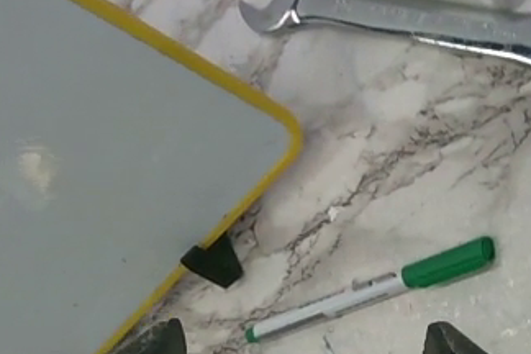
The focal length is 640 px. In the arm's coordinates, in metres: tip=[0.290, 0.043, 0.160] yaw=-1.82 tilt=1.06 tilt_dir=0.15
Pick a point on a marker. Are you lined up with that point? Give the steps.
Marker: pixel (471, 256)
Spot straight below the gripper: (519, 314)
Offset right in the picture ≈ -0.016 m
Offset up in the picture ≈ 0.025 m
Picture right, in the arm's axes = (cos(yaw), sin(yaw)) = (cos(-1.82), sin(-1.82)) = (-0.247, -0.969)
Picture up, in the arm's axes = (-sin(yaw), cos(yaw)) = (0.969, -0.247)
Move = offset right × picture right + offset up × picture up = -0.016 × (-0.247, -0.969) + 0.025 × (0.969, -0.247) = (0.028, 0.009) m
Goal = tip + move = (0.290, 0.043) + (0.028, 0.009) = (0.318, 0.052) m
Length of the move = √(0.028² + 0.009²) = 0.029 m
Lined up (within 0.02 m)? 0.029 ≥ 0.02, so no
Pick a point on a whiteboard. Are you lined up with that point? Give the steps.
Whiteboard: pixel (18, 156)
Spot straight below the gripper: (519, 314)
Offset right in the picture ≈ -0.174 m
Offset up in the picture ≈ 0.072 m
Picture right, in the arm's axes = (cos(yaw), sin(yaw)) = (cos(-1.82), sin(-1.82)) = (-0.247, -0.969)
Picture up, in the arm's axes = (-sin(yaw), cos(yaw)) = (0.969, -0.247)
Move = offset right × picture right + offset up × picture up = -0.174 × (-0.247, -0.969) + 0.072 × (0.969, -0.247) = (0.113, 0.151) m
Goal = tip + move = (0.290, 0.043) + (0.113, 0.151) = (0.403, 0.194) m
Length of the move = √(0.113² + 0.151²) = 0.189 m
Lined up (within 0.02 m)? 0.189 ≥ 0.02, so no
